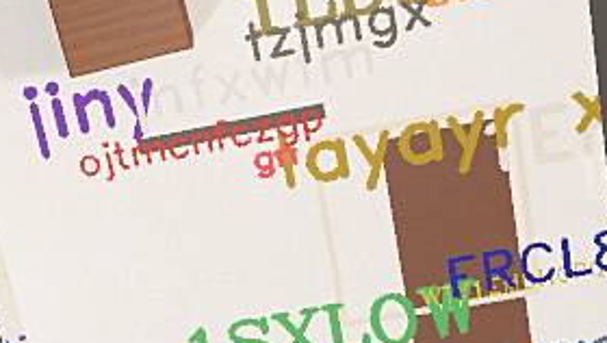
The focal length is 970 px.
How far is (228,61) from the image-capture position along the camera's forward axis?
234 millimetres

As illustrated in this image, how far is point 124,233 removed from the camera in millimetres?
245

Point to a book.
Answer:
[311,103]

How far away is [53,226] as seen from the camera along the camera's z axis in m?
0.243

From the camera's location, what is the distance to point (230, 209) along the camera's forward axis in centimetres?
24.5

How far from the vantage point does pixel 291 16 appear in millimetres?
232

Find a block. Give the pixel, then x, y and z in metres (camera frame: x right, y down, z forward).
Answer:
(118, 5), at (-0.041, -0.037, 0.214)

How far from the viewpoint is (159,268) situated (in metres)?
0.248
